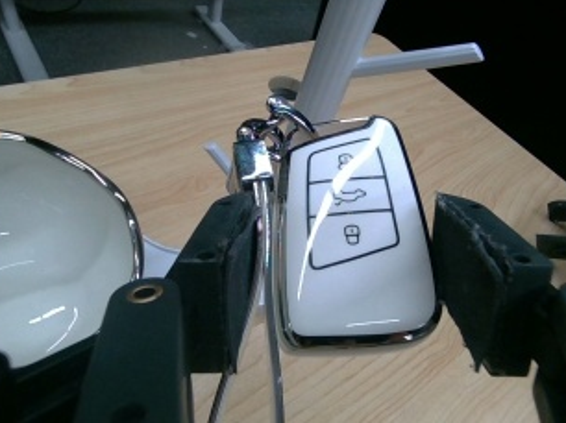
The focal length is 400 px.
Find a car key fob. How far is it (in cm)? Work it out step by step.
Location: (357, 300)
Edges: (282, 244), (425, 224)
Apparent size = √((425 − 282)² + (244 − 224)²) = 144 px
Actual size ≈ 3.5 cm
Depth = focal length × actual size / apparent size = 400 × 3.5 / 144 = 9.7 cm
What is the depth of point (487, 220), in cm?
8.6
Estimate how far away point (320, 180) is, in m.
0.11
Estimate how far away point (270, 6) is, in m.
2.21
